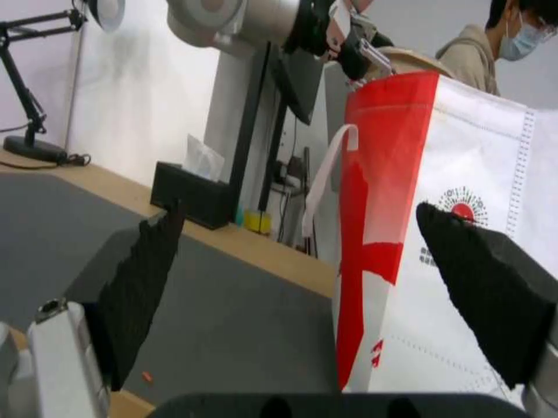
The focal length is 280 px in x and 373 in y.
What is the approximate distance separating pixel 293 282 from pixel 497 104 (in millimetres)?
451

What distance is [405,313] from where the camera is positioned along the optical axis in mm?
252

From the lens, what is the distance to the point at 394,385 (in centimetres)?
25.1

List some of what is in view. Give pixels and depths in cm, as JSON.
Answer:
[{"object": "takeout bag", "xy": [447, 157], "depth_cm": 25.1}]

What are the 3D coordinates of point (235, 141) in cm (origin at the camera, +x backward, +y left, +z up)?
(-114.6, 18.5, 21.1)

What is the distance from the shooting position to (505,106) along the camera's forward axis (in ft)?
0.824

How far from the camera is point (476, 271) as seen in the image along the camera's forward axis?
9.2 centimetres

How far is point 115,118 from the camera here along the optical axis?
3.273ft

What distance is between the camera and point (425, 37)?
8.589 feet

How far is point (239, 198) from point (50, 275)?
0.715 m

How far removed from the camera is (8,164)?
0.705m

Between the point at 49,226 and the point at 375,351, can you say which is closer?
the point at 375,351

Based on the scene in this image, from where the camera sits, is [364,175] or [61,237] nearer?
[364,175]

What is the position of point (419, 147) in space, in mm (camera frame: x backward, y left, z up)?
(-258, -129, 44)

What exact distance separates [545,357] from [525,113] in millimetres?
248

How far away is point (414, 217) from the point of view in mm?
252

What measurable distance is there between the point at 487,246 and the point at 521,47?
151.9 cm

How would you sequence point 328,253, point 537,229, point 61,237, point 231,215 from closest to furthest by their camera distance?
point 537,229 → point 61,237 → point 231,215 → point 328,253
